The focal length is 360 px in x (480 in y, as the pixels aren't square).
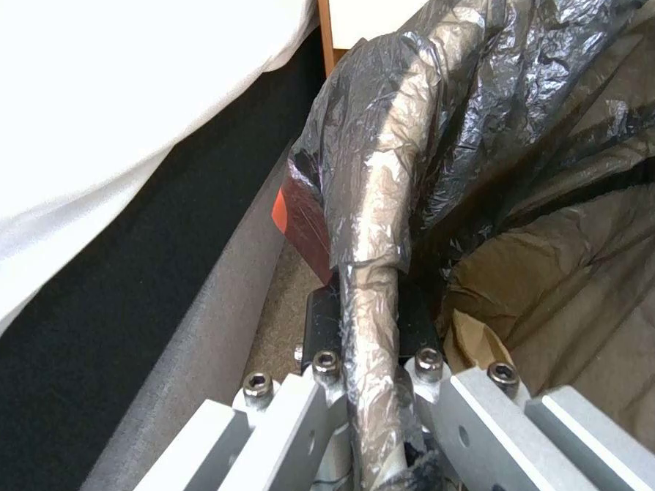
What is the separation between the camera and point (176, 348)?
13.90 inches

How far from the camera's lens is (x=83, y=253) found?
0.23 metres

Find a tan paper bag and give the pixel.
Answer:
(478, 343)

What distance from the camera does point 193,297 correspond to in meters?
0.36

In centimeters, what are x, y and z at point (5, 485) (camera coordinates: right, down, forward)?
(-19.9, 11.2, 22.0)

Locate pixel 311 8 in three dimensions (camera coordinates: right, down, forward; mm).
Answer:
(-18, -202, 406)

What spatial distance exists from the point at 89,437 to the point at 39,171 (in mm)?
178

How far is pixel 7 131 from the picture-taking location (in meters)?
0.16

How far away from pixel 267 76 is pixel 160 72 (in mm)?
184

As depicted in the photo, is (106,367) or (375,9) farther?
(375,9)

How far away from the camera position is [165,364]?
13.49 inches

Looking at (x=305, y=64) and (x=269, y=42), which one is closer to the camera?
(x=269, y=42)

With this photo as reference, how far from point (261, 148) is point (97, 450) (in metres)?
0.28

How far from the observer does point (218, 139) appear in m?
0.34

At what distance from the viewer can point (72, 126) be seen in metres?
0.18

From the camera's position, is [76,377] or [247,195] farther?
[247,195]

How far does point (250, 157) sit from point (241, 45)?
12.4 cm

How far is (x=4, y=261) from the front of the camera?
0.580 feet
